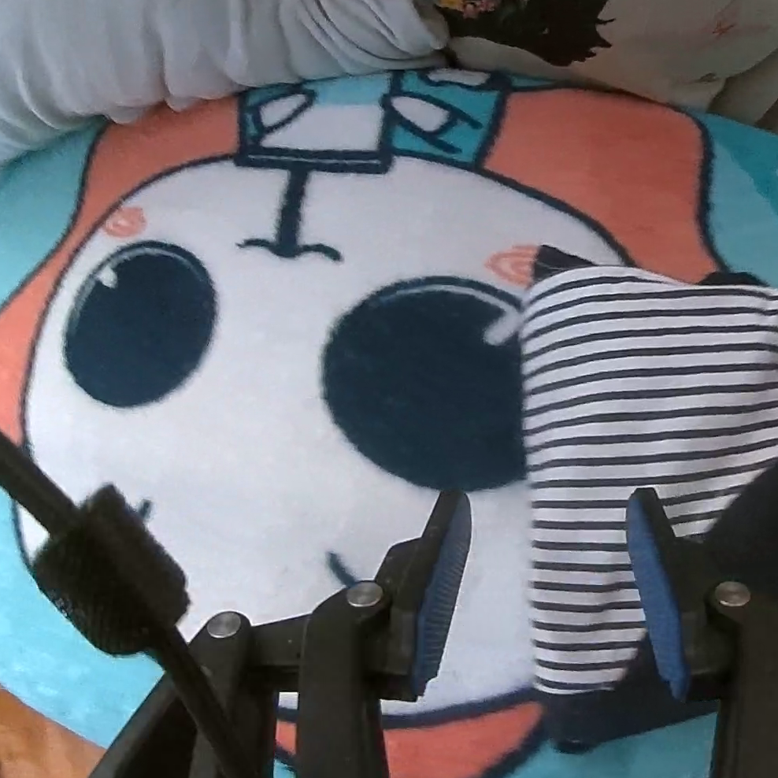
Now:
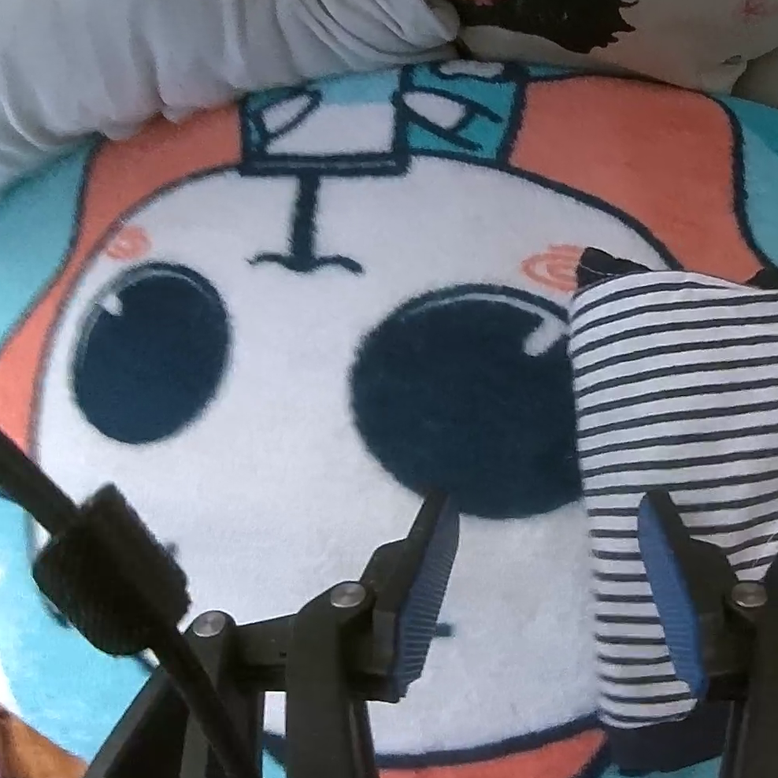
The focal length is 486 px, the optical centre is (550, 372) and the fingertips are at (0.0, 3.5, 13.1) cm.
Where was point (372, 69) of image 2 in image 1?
[364, 72]
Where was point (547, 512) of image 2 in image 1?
[495, 486]
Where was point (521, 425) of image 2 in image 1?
[475, 405]
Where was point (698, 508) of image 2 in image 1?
[624, 482]
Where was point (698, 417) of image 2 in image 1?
[631, 398]
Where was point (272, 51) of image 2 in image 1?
[272, 50]
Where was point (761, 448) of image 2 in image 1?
[691, 429]
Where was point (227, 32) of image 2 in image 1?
[232, 29]
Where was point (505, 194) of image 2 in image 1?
[478, 194]
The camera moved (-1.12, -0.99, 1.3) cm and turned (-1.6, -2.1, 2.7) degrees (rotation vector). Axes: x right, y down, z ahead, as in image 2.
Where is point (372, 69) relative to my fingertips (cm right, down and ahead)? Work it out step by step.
Same point in image 1: (364, 72)
Lens distortion: too large to triangulate
Depth by eye ≈ 22.7 cm
Right of the camera ≈ -10.3 cm
Down from the camera ≈ -17.5 cm
From the fingertips = (right, down, depth) − fingertips = (-10.3, -17.5, 22.7) − (0.0, 3.5, 13.1) = (-10.3, -21.0, 9.6) cm
Would the fingertips close on that exact spot? no
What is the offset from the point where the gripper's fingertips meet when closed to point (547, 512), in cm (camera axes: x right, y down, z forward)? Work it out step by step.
Same point in image 1: (495, 486)
Lens distortion: small
With the camera's turn undone = (495, 486) rotated by (1.6, 2.1, -2.7) degrees = (518, 473)
Shift in y = 473 − 512 = -39 px
Pixels from centre = 473 − 372 = 101 px
Depth = (focal length × move down − pixels from centre × move ahead) ÷ shift = (486 × (-0.99) − 101 × 1.3) ÷ (-39) = (-481.14 − 131.3) ÷ (-39) = -612.44 ÷ (-39) = 15.7 cm
Right of the camera ≈ -0.1 cm
Down from the camera ≈ 4.7 cm
From the fingertips = (right, down, depth) − fingertips = (-0.1, 4.7, 15.7) − (0.0, 3.5, 13.1) = (-0.1, 1.2, 2.6) cm
Would the fingertips close on that exact spot? no
